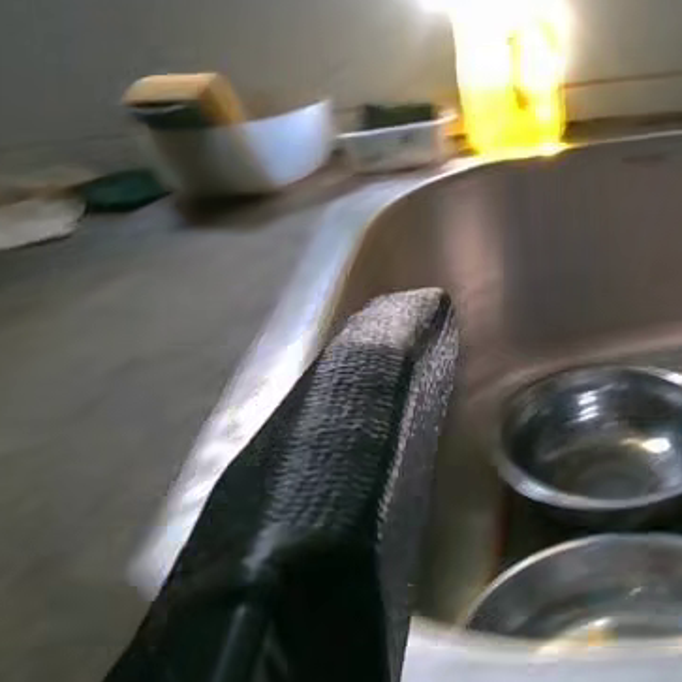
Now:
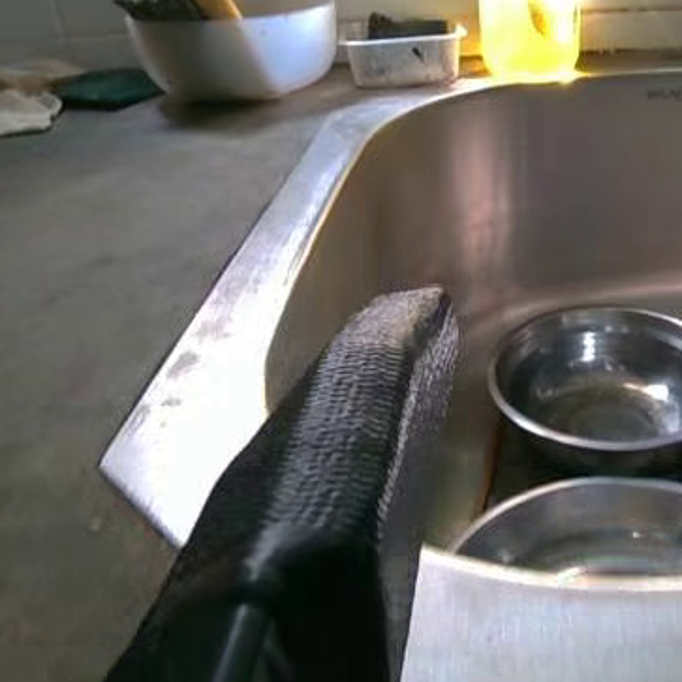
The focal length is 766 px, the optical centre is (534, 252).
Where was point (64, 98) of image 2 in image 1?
[82, 204]
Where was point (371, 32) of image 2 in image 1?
[364, 121]
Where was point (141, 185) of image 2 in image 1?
[159, 287]
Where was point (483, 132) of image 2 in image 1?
[474, 206]
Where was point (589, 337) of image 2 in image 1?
[588, 396]
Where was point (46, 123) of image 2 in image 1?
[66, 229]
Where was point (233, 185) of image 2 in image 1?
[244, 282]
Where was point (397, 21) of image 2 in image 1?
[387, 108]
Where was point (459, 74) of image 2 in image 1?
[449, 155]
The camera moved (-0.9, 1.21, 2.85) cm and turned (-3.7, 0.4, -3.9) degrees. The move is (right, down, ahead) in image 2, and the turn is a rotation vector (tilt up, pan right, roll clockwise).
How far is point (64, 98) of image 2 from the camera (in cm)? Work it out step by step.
Same point in image 1: (82, 204)
Lens distortion: small
Without the rotation = (82, 204) rotated by (3.7, -0.4, 3.9) degrees = (77, 123)
Parallax in y = 123 - 98 = 25 px
Pixels from centre = 123 - 252 = -129 px
Depth = (focal length * move down - pixels from centre * move ahead) / parallax = (766 * 1.21 - (-129) * 2.85) / 25 = (926.86 - (-367.65)) / 25 = 1294.51 / 25 = 51.8 cm
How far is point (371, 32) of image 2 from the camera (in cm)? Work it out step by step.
Same point in image 1: (364, 121)
Lens distortion: small
Without the rotation = (364, 121) rotated by (3.7, -0.4, 3.9) degrees = (367, 58)
Parallax in y = 58 - 32 = 26 px
Pixels from centre = 58 - 252 = -194 px
Depth = (focal length * move down - pixels from centre * move ahead) / parallax = (766 * 1.21 - (-194) * 2.85) / 26 = (926.86 - (-552.9)) / 26 = 1479.76 / 26 = 56.9 cm
